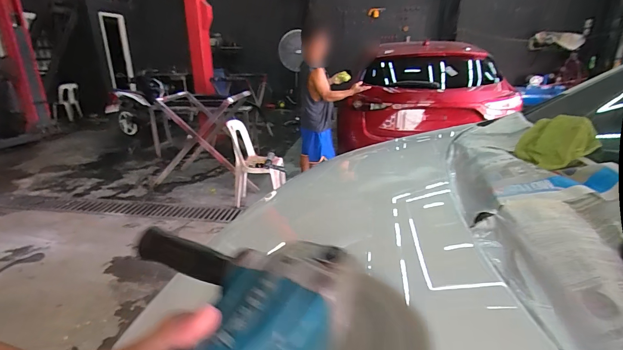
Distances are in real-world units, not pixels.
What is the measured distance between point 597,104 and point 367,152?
77.6 centimetres

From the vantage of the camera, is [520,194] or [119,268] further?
[119,268]

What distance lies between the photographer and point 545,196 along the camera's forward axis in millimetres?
507

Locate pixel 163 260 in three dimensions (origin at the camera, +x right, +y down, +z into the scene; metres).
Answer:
(-0.145, 0.084, 0.336)

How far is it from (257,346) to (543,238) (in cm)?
38.4

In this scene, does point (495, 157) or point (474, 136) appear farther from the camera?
point (474, 136)

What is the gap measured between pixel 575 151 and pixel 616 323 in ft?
1.338

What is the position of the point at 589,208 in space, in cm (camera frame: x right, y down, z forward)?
(39.7, 4.8, 48.7)

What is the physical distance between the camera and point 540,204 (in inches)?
19.16

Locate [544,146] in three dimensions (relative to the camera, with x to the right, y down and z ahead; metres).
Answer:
(0.440, -0.053, 0.644)

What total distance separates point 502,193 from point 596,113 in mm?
878

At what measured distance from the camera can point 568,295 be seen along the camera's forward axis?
0.347 m

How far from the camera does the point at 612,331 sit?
29.8cm

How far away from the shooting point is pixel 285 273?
24.6 cm

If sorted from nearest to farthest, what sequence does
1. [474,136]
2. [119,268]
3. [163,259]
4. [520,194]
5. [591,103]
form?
[163,259], [520,194], [474,136], [591,103], [119,268]

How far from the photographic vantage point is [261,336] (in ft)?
0.660

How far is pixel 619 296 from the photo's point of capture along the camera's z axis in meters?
0.321

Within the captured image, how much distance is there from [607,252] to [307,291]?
0.367 meters

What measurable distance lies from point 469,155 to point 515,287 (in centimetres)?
45.5

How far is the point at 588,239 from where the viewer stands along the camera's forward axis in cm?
40.6

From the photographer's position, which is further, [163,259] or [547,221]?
[547,221]

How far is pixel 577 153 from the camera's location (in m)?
0.611

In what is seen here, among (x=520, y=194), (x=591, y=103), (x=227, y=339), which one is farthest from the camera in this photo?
(x=591, y=103)
